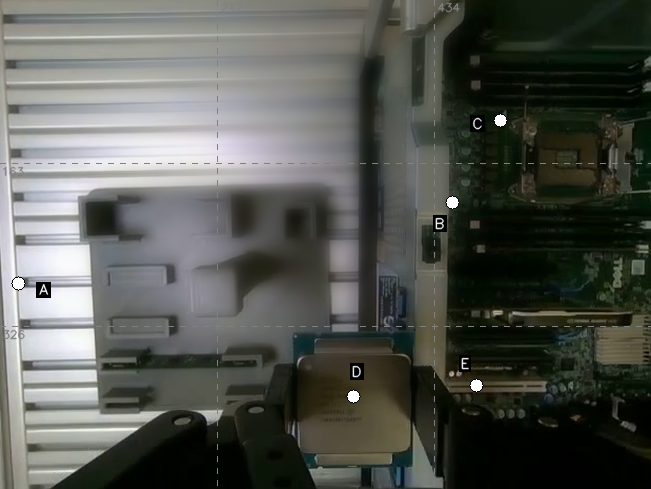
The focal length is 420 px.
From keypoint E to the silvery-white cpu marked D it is two hundred sixty-six millimetres.
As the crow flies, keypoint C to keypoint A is four hundred sixty-one millimetres.
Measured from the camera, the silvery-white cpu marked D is one hundred forty millimetres away.
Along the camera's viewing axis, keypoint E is three hundred sixty-three millimetres out.
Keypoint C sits three hundred sixty-one millimetres from the camera.
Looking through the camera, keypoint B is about three hundred sixty-three millimetres away.
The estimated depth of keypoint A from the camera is three hundred seventy-seven millimetres.
